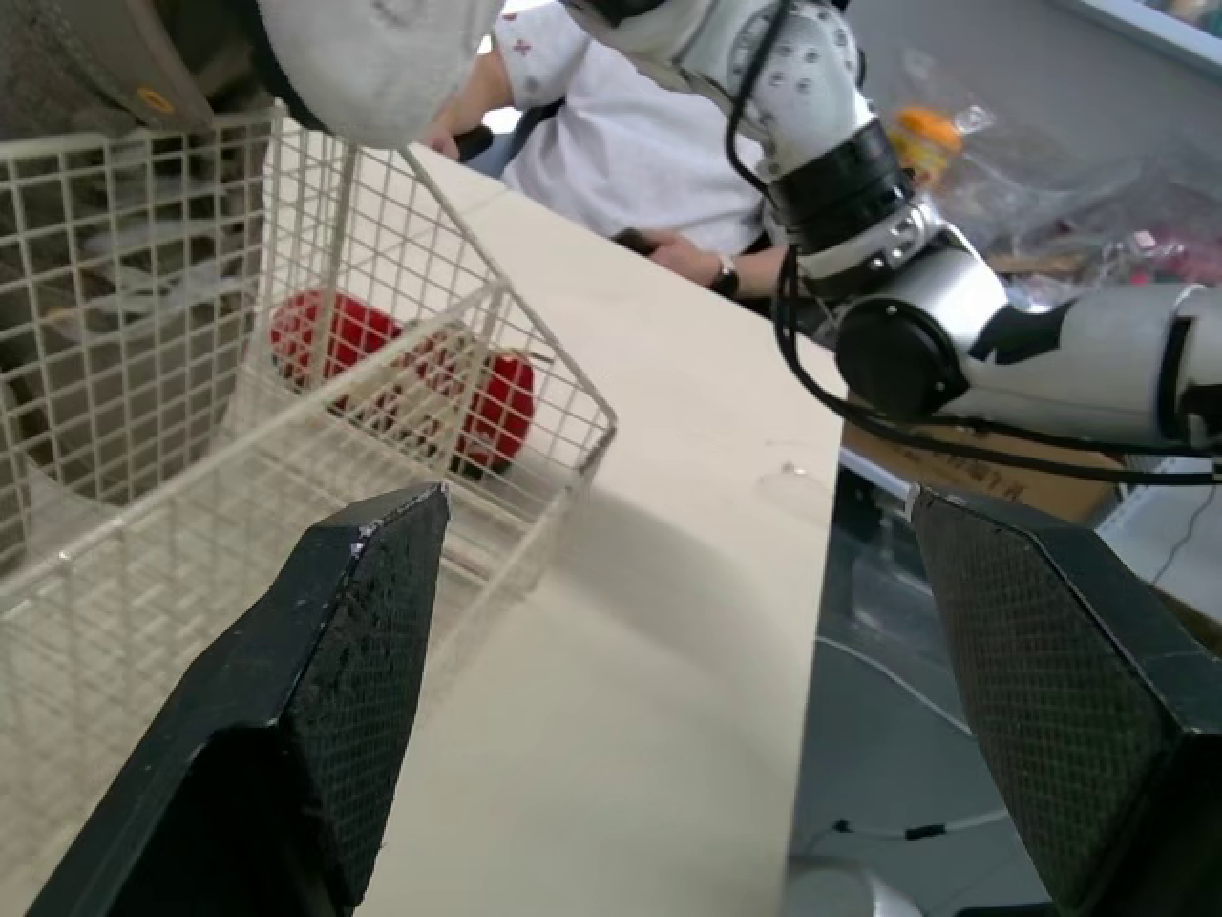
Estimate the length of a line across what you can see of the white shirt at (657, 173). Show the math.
Physical span ≈ 44.6 cm
Edges: (509, 79), (757, 237)
Span in pixels = √((757 - 509)² + (237 - 79)²) = 294 px
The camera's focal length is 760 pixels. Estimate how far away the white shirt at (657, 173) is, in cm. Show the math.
Distance = focal length × physical span / span in pixels = 760 × 44.6 / 294 = 115.3 cm
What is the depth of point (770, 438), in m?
0.58
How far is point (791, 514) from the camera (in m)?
0.52
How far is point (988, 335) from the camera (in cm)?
34.0
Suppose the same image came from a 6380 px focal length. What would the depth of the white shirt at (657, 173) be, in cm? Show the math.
Distance = focal length × physical span / span in pixels = 6380 × 44.6 / 294 = 967.9 cm
